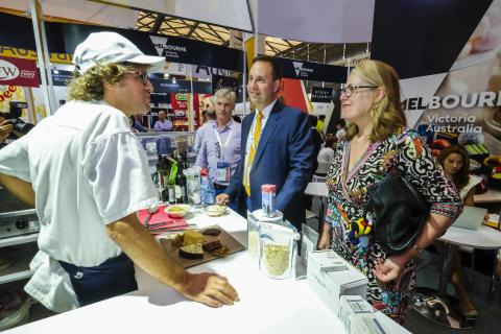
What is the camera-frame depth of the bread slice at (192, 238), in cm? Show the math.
Opposite edges: (182, 237), (203, 237)
Real size parallel to the image plane ≈ 10.3 cm
Apparent size = 203 − 182 = 21 px
Focal length ≈ 260 px
Distance = focal length × real size / apparent size = 260 × 10.3 / 21 = 127.5 cm
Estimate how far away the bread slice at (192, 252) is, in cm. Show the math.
Opposite edges: (179, 253), (203, 250)
Real size parallel to the image plane ≈ 11.5 cm
Apparent size = √((203 − 179)² + (253 − 250)²) = 24 px
Distance = focal length × real size / apparent size = 260 × 11.5 / 24 = 124.6 cm
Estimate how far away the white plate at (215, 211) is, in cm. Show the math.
Opposite edges: (203, 210), (227, 210)
Real size parallel to the image plane ≈ 16.5 cm
Apparent size = 227 − 203 = 24 px
Distance = focal length × real size / apparent size = 260 × 16.5 / 24 = 178.8 cm
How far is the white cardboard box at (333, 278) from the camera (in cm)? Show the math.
Opposite edges: (322, 250), (365, 298)
Real size parallel to the image plane ≈ 22.3 cm
Apparent size = √((365 − 322)² + (298 − 250)²) = 64 px
Distance = focal length × real size / apparent size = 260 × 22.3 / 64 = 90.6 cm
